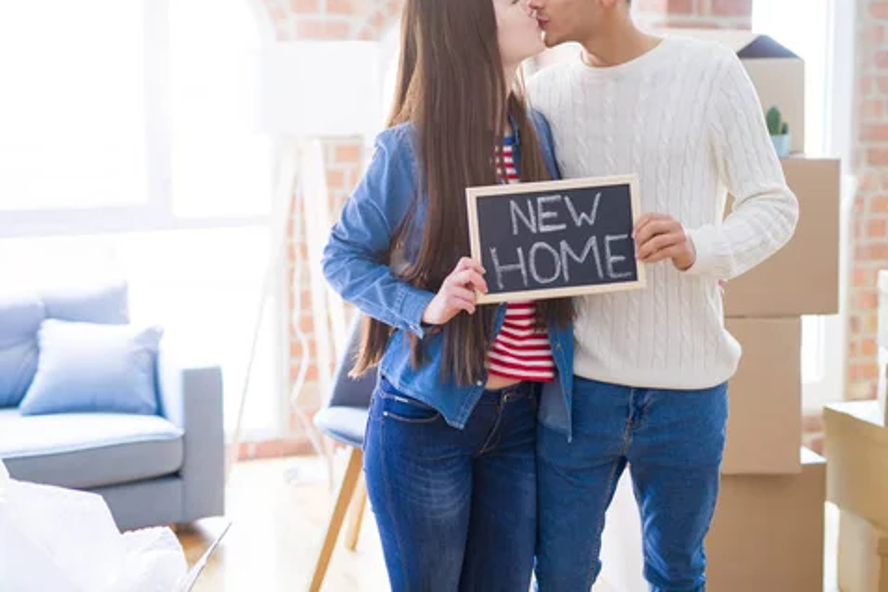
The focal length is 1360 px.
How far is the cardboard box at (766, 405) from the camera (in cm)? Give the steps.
Opposite edges: (764, 318), (759, 475)
Real size ≈ 37.7 cm
Size in the image = √((764 − 759)² + (475 − 318)²) = 157 px
Depth = focal length × real size / size in the image = 1360 × 37.7 / 157 = 326.6 cm
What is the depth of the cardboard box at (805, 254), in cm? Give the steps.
Opposite edges: (782, 158), (781, 317)
Real size ≈ 37.7 cm
Size in the image = √((782 − 781)² + (317 − 158)²) = 159 px
Depth = focal length × real size / size in the image = 1360 × 37.7 / 159 = 322.5 cm
